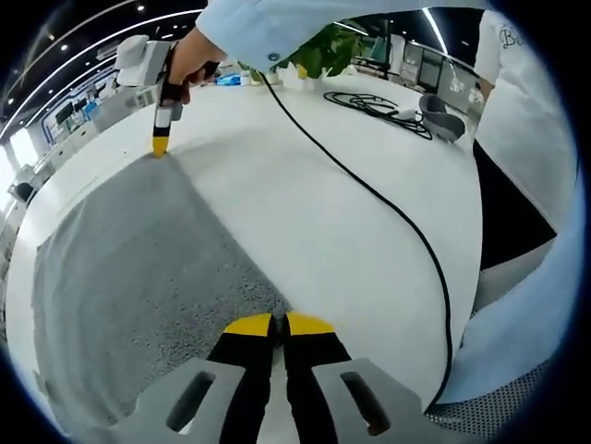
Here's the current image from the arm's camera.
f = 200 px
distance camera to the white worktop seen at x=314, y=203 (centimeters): 19
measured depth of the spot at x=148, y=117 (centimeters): 49
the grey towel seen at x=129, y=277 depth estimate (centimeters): 13
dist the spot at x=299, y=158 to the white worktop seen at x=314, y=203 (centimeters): 8
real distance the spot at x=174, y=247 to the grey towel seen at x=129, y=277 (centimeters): 6
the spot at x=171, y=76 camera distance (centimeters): 16
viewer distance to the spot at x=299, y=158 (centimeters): 24
